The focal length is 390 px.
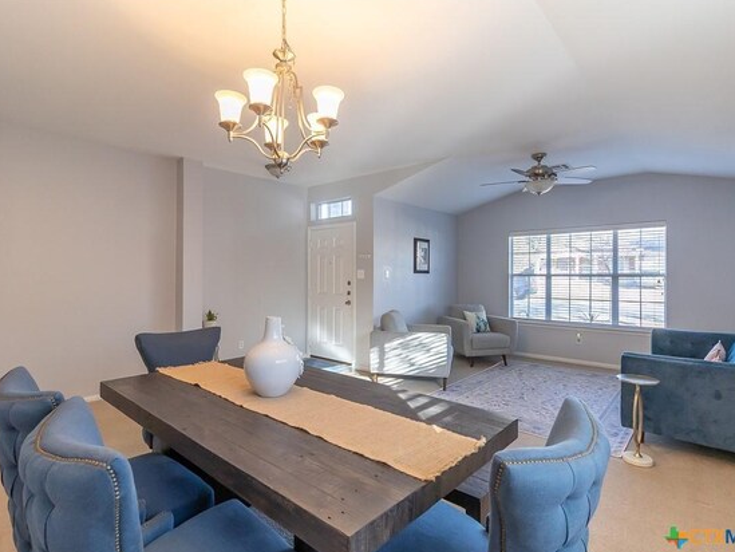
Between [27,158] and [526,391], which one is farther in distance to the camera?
[526,391]

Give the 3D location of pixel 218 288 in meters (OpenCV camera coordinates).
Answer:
(-1.82, 0.16, 4.66)

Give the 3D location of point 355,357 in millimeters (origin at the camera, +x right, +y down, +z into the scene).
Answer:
(-165, 1064, 5071)

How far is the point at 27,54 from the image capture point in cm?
226

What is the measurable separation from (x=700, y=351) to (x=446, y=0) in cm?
404

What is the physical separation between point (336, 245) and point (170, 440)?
408cm

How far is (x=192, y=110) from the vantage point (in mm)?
3069

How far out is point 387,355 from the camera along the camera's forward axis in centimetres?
453

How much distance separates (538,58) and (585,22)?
0.40 metres

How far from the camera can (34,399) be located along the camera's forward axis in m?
1.12

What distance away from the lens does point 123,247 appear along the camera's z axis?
3932 millimetres

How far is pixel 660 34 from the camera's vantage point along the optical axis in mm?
2093

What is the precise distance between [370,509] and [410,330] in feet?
13.6

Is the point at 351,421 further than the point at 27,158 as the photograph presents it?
No

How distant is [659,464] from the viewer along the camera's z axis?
2731 millimetres

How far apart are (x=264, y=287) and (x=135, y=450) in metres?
2.71

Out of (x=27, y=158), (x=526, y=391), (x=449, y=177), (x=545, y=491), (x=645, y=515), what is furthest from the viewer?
(x=449, y=177)

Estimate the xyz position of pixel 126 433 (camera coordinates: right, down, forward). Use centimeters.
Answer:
(-189, 123, 293)

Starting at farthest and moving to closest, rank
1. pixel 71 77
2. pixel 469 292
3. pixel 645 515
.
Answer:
1. pixel 469 292
2. pixel 71 77
3. pixel 645 515

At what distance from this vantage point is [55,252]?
3.51 m

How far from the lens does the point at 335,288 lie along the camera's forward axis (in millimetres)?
5328

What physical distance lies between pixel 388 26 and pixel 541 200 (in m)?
4.66

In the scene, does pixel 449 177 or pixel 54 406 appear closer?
pixel 54 406
